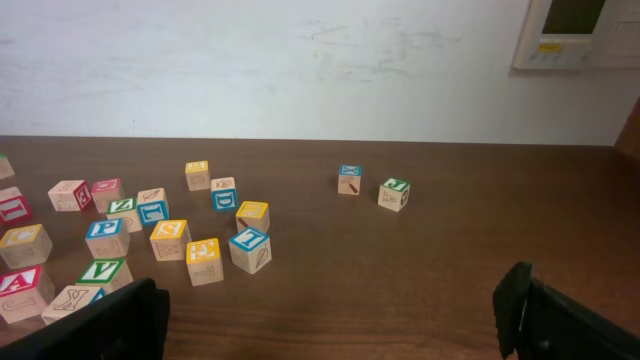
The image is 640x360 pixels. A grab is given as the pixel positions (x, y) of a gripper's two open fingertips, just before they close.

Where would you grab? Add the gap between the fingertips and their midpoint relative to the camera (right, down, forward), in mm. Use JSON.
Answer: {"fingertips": [[205, 202], [244, 196]], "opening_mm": 52, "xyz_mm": [-124, 27, 436]}

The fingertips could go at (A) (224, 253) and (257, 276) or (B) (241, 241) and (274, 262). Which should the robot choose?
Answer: B

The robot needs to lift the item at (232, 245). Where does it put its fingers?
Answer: [[241, 276], [276, 248]]

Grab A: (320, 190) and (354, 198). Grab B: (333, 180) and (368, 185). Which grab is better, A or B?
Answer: B

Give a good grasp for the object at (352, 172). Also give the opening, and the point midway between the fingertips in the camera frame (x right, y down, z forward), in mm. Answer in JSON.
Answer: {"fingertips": [[333, 182], [366, 188]], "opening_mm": 50, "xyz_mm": [47, 9, 471]}

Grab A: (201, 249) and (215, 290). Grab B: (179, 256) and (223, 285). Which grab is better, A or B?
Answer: A

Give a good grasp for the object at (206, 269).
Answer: [[182, 280], [231, 270]]

